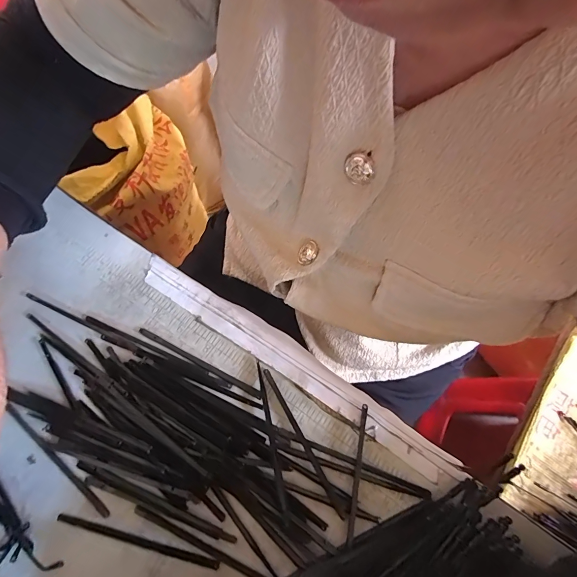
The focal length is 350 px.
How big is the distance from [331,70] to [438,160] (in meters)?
0.068

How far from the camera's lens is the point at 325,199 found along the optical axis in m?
0.207

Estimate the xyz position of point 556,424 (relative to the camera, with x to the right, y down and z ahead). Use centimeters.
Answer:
(33.6, 17.1, 43.7)

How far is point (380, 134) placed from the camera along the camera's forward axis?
177 mm

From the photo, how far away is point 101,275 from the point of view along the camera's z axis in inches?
10.63

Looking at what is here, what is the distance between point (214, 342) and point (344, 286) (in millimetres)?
101

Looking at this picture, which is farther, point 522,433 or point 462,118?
point 522,433

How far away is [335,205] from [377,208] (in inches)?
0.98

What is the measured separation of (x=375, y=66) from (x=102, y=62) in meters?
0.192

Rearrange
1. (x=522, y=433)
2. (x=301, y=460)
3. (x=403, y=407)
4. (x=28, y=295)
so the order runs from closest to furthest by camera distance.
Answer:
(x=301, y=460) < (x=28, y=295) < (x=403, y=407) < (x=522, y=433)

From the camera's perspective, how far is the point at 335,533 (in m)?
0.206

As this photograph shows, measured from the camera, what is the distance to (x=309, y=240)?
0.785ft

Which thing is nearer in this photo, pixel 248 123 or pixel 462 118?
pixel 462 118

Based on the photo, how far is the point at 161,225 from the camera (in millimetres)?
619

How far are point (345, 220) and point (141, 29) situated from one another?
0.176m

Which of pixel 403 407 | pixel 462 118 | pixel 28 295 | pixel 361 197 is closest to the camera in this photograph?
pixel 462 118

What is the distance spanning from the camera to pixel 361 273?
233mm

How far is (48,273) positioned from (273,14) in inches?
9.37

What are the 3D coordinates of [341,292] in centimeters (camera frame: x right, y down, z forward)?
(3.7, 0.3, 24.3)

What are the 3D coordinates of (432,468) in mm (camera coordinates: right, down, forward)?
(91, 115, 221)

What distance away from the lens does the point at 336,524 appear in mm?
208

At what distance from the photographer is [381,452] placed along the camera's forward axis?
22.5 centimetres

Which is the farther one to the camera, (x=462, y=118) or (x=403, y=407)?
(x=403, y=407)
